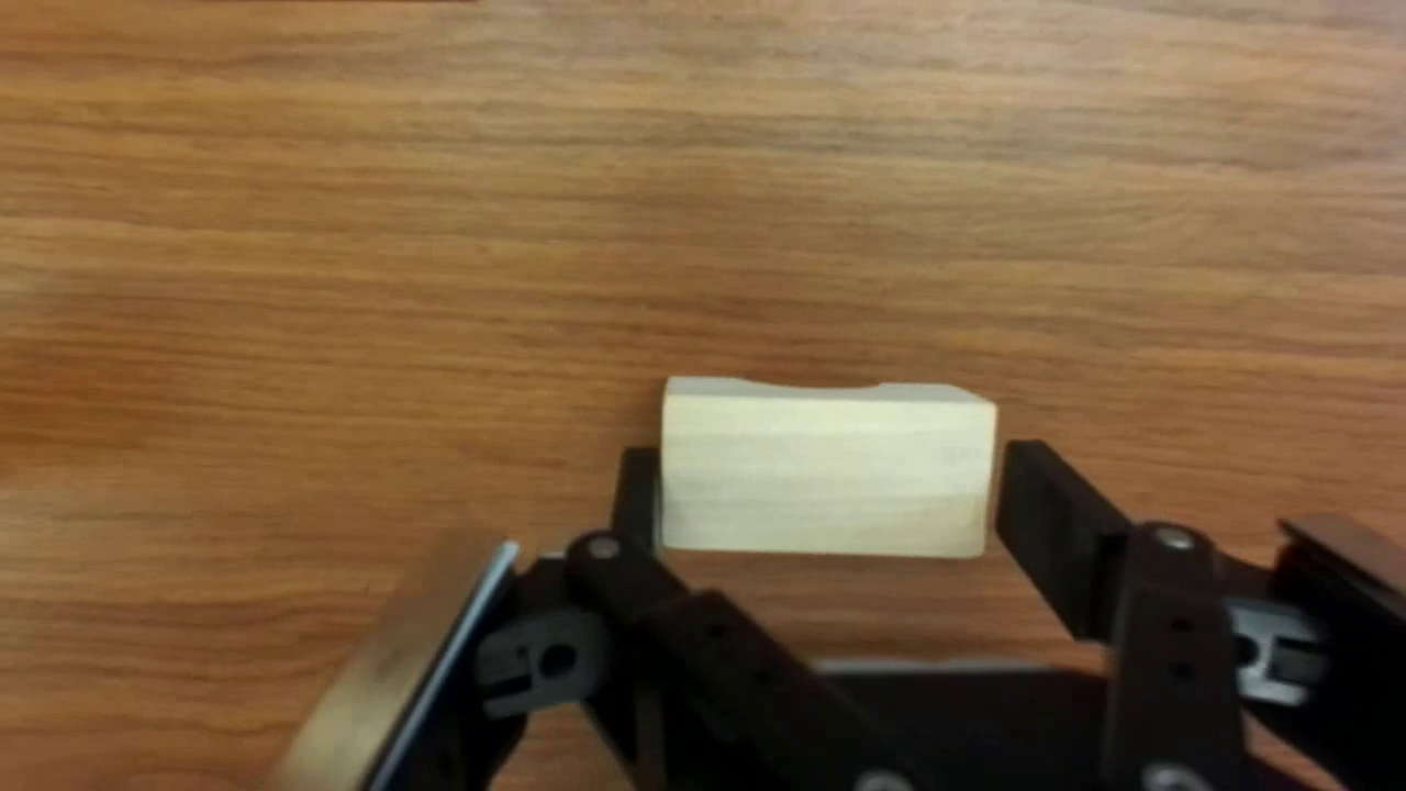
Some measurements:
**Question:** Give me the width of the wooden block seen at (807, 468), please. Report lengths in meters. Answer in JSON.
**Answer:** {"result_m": 0.032}

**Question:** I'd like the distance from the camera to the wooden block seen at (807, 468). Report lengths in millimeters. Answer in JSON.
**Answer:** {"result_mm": 156}

